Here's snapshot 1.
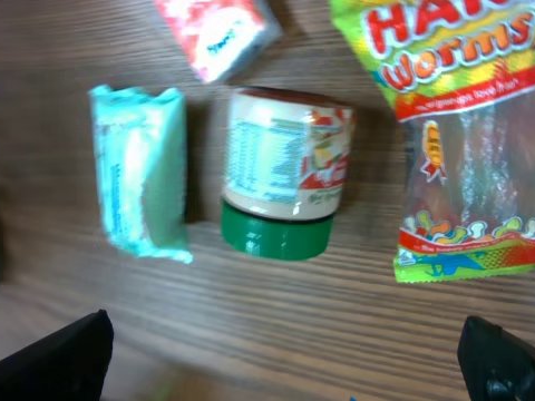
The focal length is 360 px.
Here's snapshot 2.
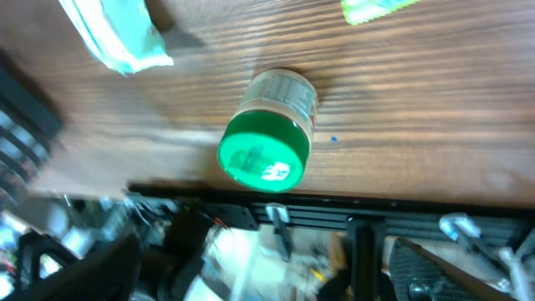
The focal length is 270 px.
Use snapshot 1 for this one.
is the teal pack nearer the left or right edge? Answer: left
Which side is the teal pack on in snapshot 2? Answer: right
